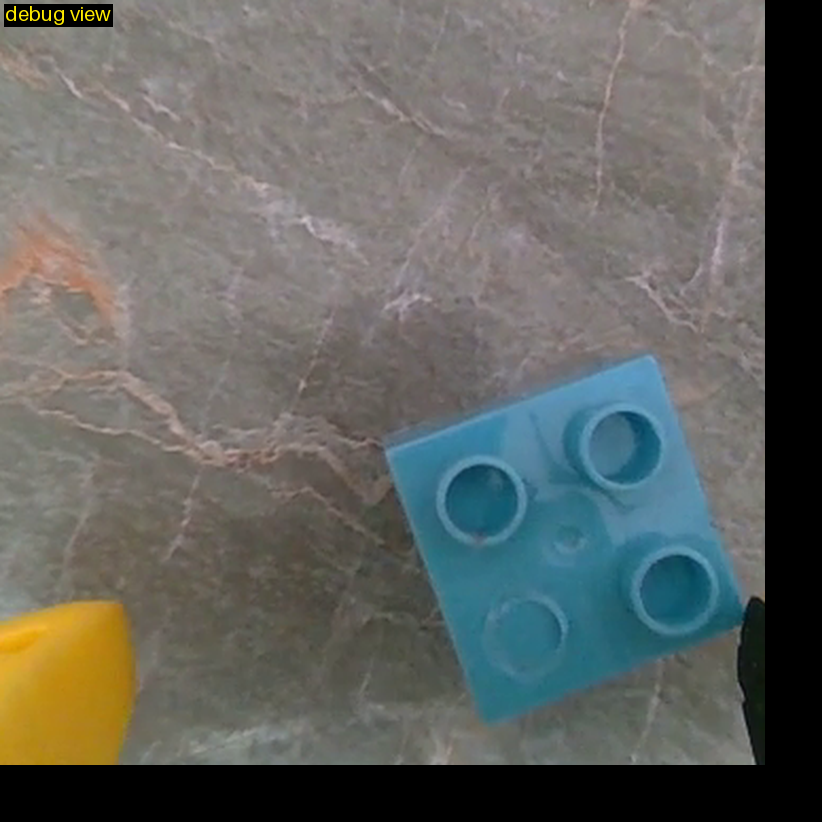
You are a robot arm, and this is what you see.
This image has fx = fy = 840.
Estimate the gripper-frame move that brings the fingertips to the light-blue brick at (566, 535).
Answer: 1.5 cm to the right, 1.3 cm up and 0.3 cm forward.
